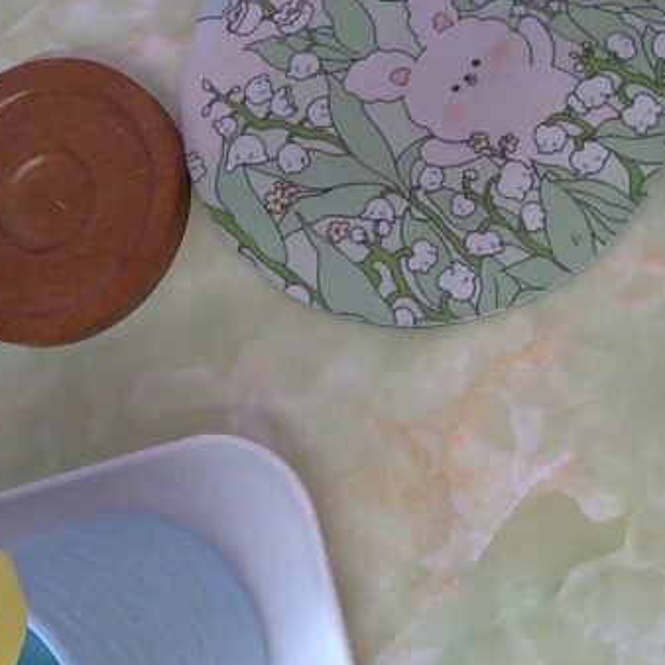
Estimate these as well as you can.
Q: Suppose the planner mirrors the frame horizontally. Which side, left or right, holds the light blue cup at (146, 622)?
A: right
Q: If you read the photo like a line of English text, does the light blue cup come after or before the middle?
A: before
